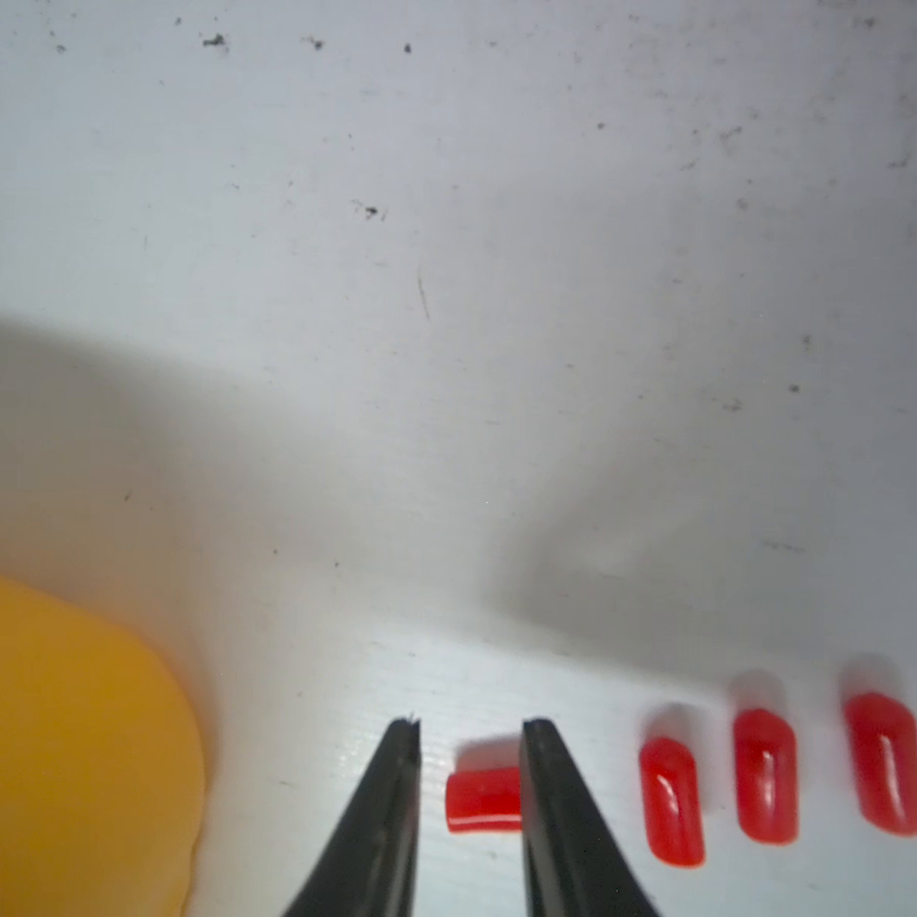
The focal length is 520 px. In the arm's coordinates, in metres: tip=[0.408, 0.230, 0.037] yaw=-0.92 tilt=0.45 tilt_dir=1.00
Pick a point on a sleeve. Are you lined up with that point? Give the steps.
Sleeve: pixel (485, 797)
Where the gripper would land: (480, 679)
Gap right in the picture ~ 0.001 m
Gap up in the picture ~ -0.026 m
Picture right, in the arm's axes = (cos(yaw), sin(yaw)) = (cos(-0.92), sin(-0.92)) = (0.606, -0.796)
Picture up, in the arm's axes = (-sin(yaw), cos(yaw)) = (0.796, 0.606)
Move = gap right * picture right + gap up * picture up = 0.001 * (0.606, -0.796) + (-0.026) * (0.796, 0.606) = (-0.020, -0.017) m
Target = tip + move = (0.408, 0.230) + (-0.020, -0.017) = (0.388, 0.213) m
Length of the move = sqrt((-0.020)**2 + (-0.017)**2) = 0.026 m
Lined up (within 0.02 m)? 0.026 >= 0.02, so no
